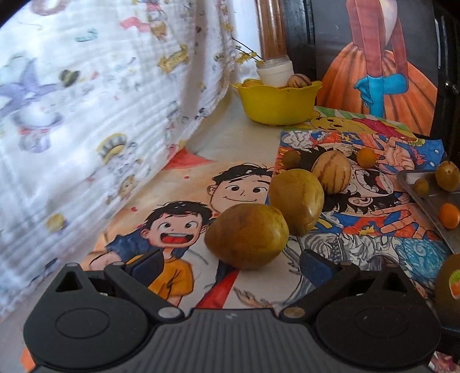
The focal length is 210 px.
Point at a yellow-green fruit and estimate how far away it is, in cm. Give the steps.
Position in the image: (248, 235)
Endpoints: (222, 261), (275, 208)
Size in the image = √((275 − 222)² + (261 − 208)²) = 75 px
Actual size ≈ 5.7 cm
Distance from the camera = focal length × actual size / size in the image = 210 × 5.7 / 75 = 16.0 cm
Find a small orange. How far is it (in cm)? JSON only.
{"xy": [366, 157], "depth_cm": 27.4}
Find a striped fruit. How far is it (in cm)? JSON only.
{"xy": [331, 169], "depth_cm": 22.0}
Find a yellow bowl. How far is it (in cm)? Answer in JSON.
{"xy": [266, 104], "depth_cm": 41.0}
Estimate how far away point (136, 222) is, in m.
0.224
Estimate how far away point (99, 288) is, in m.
0.077
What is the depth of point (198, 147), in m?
0.380
